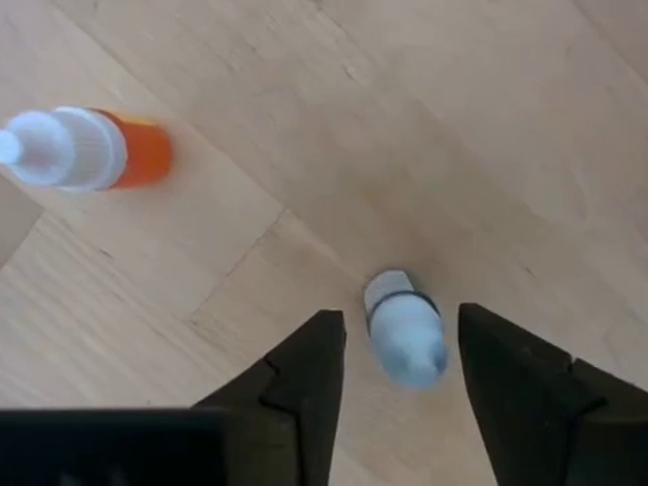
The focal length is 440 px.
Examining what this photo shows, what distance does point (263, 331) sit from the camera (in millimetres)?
134

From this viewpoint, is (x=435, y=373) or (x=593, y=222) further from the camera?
(x=593, y=222)

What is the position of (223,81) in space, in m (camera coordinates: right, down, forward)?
(-0.027, -0.044, 0.122)

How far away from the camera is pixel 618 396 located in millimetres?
58

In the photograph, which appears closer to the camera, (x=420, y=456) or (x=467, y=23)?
(x=467, y=23)

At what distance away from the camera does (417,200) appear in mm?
123

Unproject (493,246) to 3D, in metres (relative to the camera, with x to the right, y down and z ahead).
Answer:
(0.049, 0.001, 0.123)

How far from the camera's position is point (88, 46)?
12.3 centimetres

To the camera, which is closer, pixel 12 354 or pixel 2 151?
pixel 2 151

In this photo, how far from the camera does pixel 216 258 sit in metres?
0.131

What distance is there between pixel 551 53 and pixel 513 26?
0.042ft

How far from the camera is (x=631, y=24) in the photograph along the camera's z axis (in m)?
0.110

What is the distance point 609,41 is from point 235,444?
0.133m

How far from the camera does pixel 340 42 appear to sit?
0.385 ft

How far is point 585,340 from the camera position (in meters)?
0.126

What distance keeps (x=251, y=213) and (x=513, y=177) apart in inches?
2.96

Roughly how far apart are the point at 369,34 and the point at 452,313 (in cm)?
8.2
